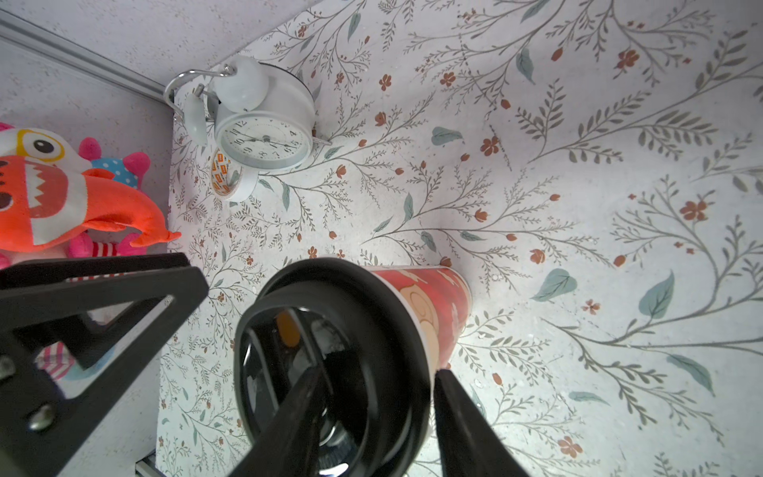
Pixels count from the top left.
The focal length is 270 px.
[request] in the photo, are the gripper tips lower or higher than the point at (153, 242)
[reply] In the photo, the gripper tips appear lower than the point at (153, 242).
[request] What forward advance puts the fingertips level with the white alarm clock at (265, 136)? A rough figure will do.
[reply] The white alarm clock at (265, 136) lies ahead of the gripper tips, along the gripper axis, by 26 cm.
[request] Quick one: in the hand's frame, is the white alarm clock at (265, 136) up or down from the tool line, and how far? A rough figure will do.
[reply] For the arm to point straight at the white alarm clock at (265, 136), its up/down shift in gripper coordinates is 4 cm up.
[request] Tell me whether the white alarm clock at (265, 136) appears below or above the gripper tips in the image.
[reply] In the image, the white alarm clock at (265, 136) is above the gripper tips.
